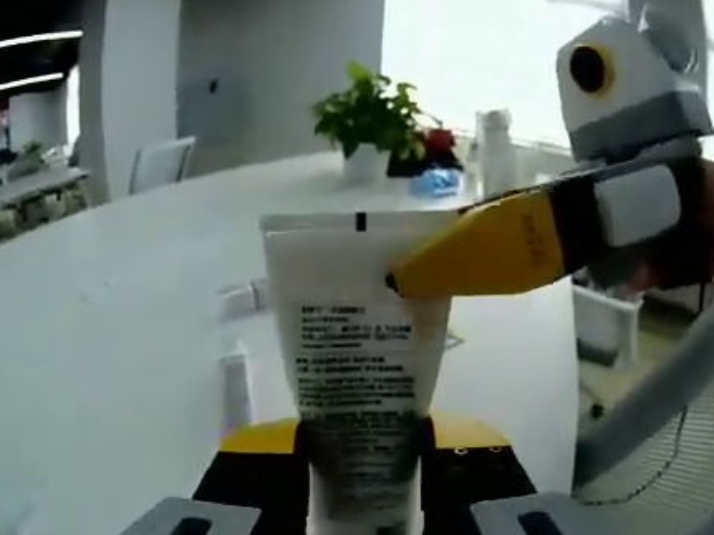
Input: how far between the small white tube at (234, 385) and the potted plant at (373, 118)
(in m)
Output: Approximately 0.890 metres.
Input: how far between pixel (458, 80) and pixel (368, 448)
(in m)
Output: Approximately 2.452 metres.
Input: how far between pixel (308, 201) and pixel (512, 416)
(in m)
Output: Approximately 0.704 metres.
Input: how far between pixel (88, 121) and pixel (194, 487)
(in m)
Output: Approximately 2.879 metres.
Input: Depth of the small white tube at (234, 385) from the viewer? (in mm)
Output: About 248 millimetres from the camera.
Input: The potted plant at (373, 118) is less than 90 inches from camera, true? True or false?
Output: true
